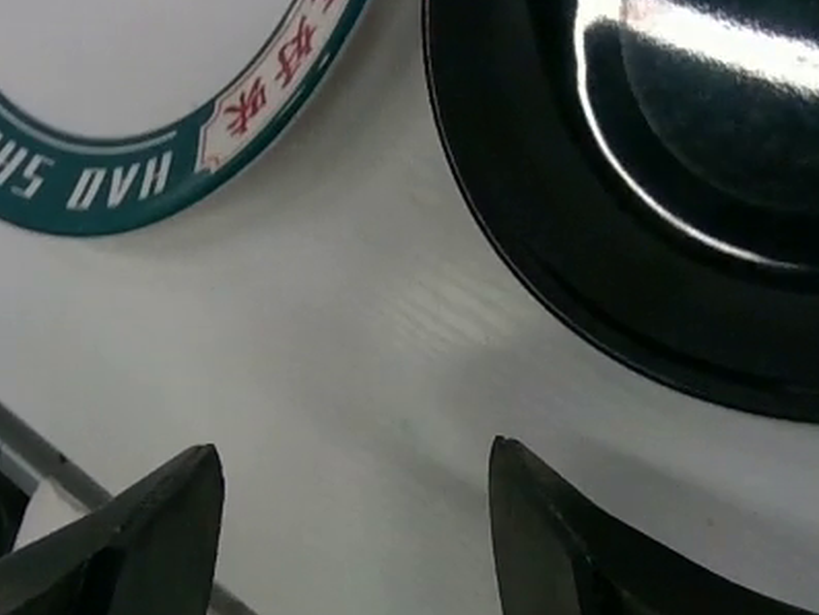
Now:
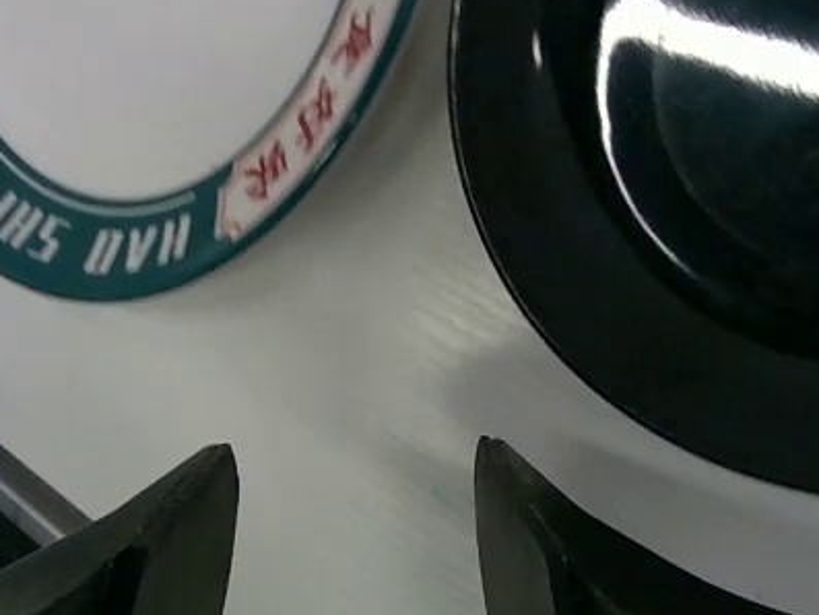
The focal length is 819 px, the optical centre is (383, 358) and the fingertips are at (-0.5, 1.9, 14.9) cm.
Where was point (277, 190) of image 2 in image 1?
[255, 124]
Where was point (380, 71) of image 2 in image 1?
[357, 5]
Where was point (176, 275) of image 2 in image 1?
[157, 209]
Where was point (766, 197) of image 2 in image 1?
[725, 134]
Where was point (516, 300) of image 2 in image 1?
[503, 257]
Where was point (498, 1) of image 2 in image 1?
out of view
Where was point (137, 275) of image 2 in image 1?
[118, 210]
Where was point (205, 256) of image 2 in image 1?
[184, 190]
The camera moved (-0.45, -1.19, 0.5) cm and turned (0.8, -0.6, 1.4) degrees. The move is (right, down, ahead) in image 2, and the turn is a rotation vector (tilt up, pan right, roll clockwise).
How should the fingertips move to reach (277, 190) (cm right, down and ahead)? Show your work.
Same point in image 1: (255, 124)
Lens distortion: small
Without the rotation = (255, 124) rotated by (-0.8, 0.6, -1.4) degrees = (259, 140)
Parallax in y = 140 - 190 = -50 px
Pixels from centre = 140 - 358 = -218 px
Depth = (focal length * move down - pixels from centre * move ahead) / parallax = (819 * (-1.19) - (-218) * 0.5) / (-50) = (-974.61 - (-109)) / (-50) = -865.61 / (-50) = 17.3 cm
Right of the camera = (x - centre x) * depth / focal length = (277 - 383) * 17.3 / 819 = -2.2 cm
Down from the camera = (y - centre y) * depth / focal length = (190 - 358) * 17.3 / 819 = -3.5 cm
From the fingertips = (right, down, depth) - fingertips = (-2.2, -3.5, 17.3) - (-0.5, 1.9, 14.9) = (-1.7, -5.4, 2.4) cm
Between the fingers? no
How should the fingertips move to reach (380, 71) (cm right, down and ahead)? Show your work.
Same point in image 1: (357, 5)
Lens distortion: small
Without the rotation = (357, 5) rotated by (-0.8, 0.6, -1.4) degrees = (357, 19)
Parallax in y = 19 - 71 = -52 px
Pixels from centre = 19 - 358 = -339 px
Depth = (focal length * move down - pixels from centre * move ahead) / parallax = (819 * (-1.19) - (-339) * 0.5) / (-52) = (-974.61 - (-169.5)) / (-52) = -805.11 / (-52) = 15.5 cm
Right of the camera = (x - centre x) * depth / focal length = (380 - 383) * 15.5 / 819 = -0.1 cm
Down from the camera = (y - centre y) * depth / focal length = (71 - 358) * 15.5 / 819 = -5.4 cm
From the fingertips = (right, down, depth) - fingertips = (-0.1, -5.4, 15.5) - (-0.5, 1.9, 14.9) = (0.4, -7.3, 0.6) cm
Between the fingers? no
